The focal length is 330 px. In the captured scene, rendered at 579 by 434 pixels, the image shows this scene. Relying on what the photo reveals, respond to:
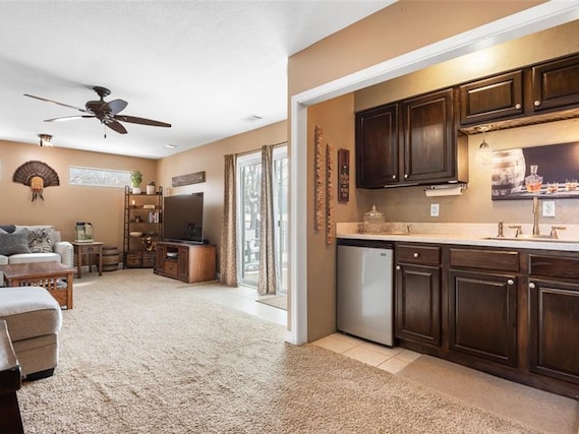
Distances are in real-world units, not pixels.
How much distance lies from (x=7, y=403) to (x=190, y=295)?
3.53 metres

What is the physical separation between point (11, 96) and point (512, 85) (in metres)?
5.05

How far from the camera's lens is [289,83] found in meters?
2.97

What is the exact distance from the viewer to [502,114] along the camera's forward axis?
2563 millimetres

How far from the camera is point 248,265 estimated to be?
579 centimetres

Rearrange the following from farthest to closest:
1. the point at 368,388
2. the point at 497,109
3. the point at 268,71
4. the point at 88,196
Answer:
the point at 88,196 > the point at 268,71 > the point at 497,109 > the point at 368,388

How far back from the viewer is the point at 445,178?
2.91m

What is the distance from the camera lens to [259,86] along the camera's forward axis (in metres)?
3.64

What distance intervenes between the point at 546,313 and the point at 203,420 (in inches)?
85.5

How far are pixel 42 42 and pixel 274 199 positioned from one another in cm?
320

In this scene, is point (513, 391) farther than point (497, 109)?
No

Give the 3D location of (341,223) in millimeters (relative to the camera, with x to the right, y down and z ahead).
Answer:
(515, 62, 3320)

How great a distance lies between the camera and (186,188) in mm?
6909

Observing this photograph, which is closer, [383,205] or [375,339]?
[375,339]

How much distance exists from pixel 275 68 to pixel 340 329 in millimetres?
2611

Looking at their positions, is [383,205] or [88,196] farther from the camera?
[88,196]

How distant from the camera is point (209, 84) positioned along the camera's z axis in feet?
11.7

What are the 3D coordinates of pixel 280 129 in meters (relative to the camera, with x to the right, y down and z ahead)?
(-0.14, -1.32, 4.98)

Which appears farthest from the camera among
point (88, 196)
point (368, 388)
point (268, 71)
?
point (88, 196)

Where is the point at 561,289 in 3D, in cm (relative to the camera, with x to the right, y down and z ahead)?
(166, 44, 208)

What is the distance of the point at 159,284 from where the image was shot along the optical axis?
5435mm

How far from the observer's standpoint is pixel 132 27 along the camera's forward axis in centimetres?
245

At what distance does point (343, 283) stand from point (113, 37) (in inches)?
113
